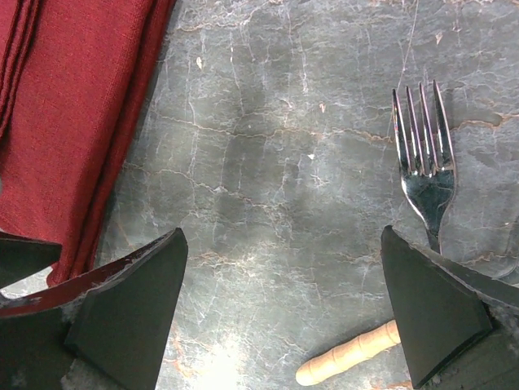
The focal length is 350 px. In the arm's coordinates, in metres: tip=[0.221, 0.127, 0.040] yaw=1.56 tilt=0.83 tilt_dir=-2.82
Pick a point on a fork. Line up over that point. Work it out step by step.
Fork: pixel (424, 144)
Where the gripper would land: (305, 222)
Error right in the picture ≈ 0.056 m
Error up in the picture ≈ 0.039 m
Picture right, in the arm's axes = (cos(yaw), sin(yaw)) = (cos(1.56), sin(1.56)) = (0.011, 1.000)
Picture up, in the arm's axes = (-sin(yaw), cos(yaw)) = (-1.000, 0.011)
Move = error right × picture right + error up × picture up = 0.056 × (0.011, 1.000) + 0.039 × (-1.000, 0.011) = (-0.038, 0.056) m
Goal = tip + move = (0.221, 0.127) + (-0.038, 0.056) = (0.183, 0.183) m
Distance to move = √((-0.038)² + 0.056²) = 0.068 m
Already lined up (within 0.02 m)? 0.068 ≥ 0.02, so no
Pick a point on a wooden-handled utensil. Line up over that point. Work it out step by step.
Wooden-handled utensil: pixel (380, 339)
Where the gripper would land: (305, 222)
Error right in the picture ≈ 0.040 m
Error up in the picture ≈ -0.055 m
Picture right, in the arm's axes = (cos(yaw), sin(yaw)) = (cos(1.56), sin(1.56)) = (0.011, 1.000)
Picture up, in the arm's axes = (-sin(yaw), cos(yaw)) = (-1.000, 0.011)
Move = error right × picture right + error up × picture up = 0.040 × (0.011, 1.000) + (-0.055) × (-1.000, 0.011) = (0.055, 0.039) m
Goal = tip + move = (0.221, 0.127) + (0.055, 0.039) = (0.276, 0.166) m
Distance to move = √(0.055² + 0.039²) = 0.067 m
Already lined up (within 0.02 m)? 0.067 ≥ 0.02, so no
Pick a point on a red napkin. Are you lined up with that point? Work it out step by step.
Red napkin: pixel (42, 108)
Where the gripper would land: (305, 222)
Error right in the picture ≈ -0.170 m
Error up in the picture ≈ 0.064 m
Picture right, in the arm's axes = (cos(yaw), sin(yaw)) = (cos(1.56), sin(1.56)) = (0.011, 1.000)
Picture up, in the arm's axes = (-sin(yaw), cos(yaw)) = (-1.000, 0.011)
Move = error right × picture right + error up × picture up = -0.170 × (0.011, 1.000) + 0.064 × (-1.000, 0.011) = (-0.066, -0.169) m
Goal = tip + move = (0.221, 0.127) + (-0.066, -0.169) = (0.155, -0.042) m
Distance to move = √((-0.066)² + (-0.169)²) = 0.181 m
Lined up (within 0.02 m)? 0.181 ≥ 0.02, so no
